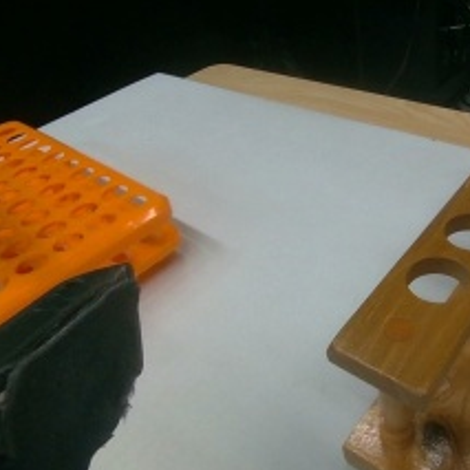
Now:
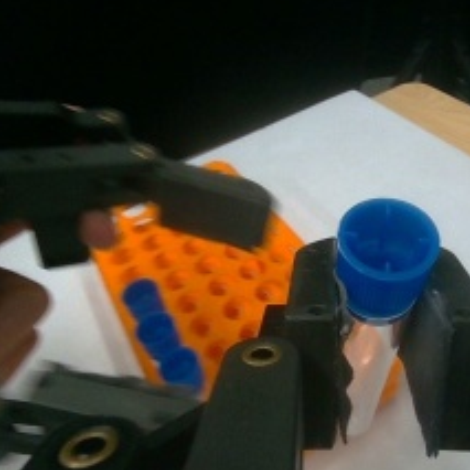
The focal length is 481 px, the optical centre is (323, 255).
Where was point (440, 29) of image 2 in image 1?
[269, 53]
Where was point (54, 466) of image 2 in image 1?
on the gripper
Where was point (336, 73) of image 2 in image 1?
hidden
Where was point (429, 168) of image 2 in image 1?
[222, 111]
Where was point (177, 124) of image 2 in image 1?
hidden
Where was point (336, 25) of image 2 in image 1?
[168, 58]
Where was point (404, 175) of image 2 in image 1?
[201, 119]
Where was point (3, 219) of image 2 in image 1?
out of view
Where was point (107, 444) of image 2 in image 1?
on the gripper
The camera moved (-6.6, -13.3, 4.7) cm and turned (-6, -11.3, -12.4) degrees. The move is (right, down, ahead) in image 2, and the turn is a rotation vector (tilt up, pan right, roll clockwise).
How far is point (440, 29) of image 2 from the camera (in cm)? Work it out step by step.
Same point in image 1: (269, 53)
Lens distortion: small
Corrected for the turn = (269, 53) rotated by (6, 11.3, 12.4) degrees = (416, -7)
Shift in y = -7 - 29 = -36 px
Pixels from centre = -7 - 255 = -262 px
Depth = (focal length * move down - pixels from centre * move ahead) / shift = (481 * (-13.3) - (-262) * 4.7) / (-36) = (-6397.3 - (-1231.4)) / (-36) = -5165.9 / (-36) = 143.5 cm
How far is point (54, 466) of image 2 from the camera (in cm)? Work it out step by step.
Same point in image 1: it moves with the camera, so can't triangulate
Depth by eye ≈ 5.2 cm
